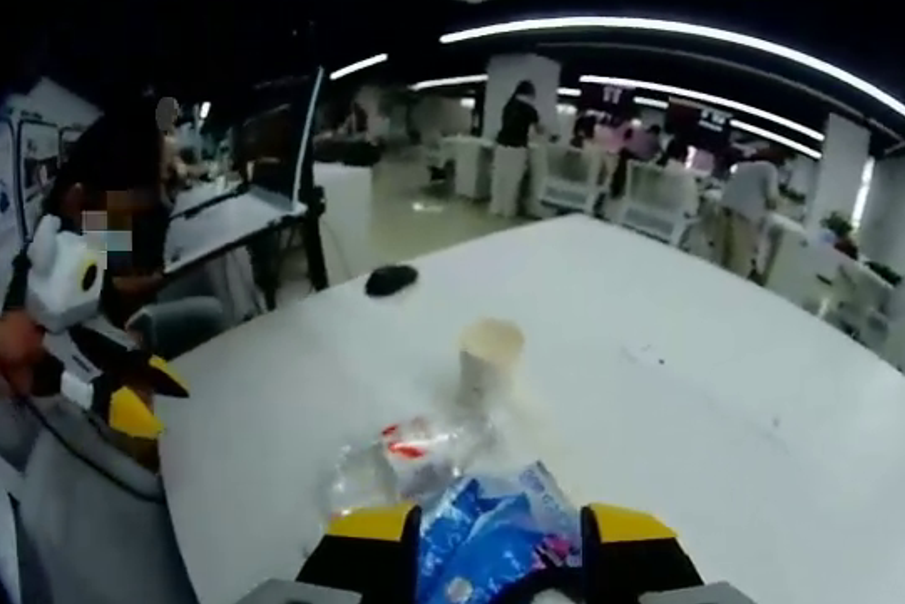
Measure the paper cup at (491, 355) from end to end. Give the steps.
Actual span ≈ 8.4 cm
Edge pixels: (490, 401), (492, 319)
Span in pixels = √((492 - 490)² + (401 - 319)²) = 82 px
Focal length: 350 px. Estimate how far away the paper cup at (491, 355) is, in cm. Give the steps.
Distance = focal length · actual span / span in pixels = 350 · 8.4 / 82 = 35.9 cm
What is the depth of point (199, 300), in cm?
94.5
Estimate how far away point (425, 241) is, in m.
2.731
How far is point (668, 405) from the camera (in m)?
0.388
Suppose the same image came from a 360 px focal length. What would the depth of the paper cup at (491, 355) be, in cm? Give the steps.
Distance = focal length · actual span / span in pixels = 360 · 8.4 / 82 = 36.9 cm
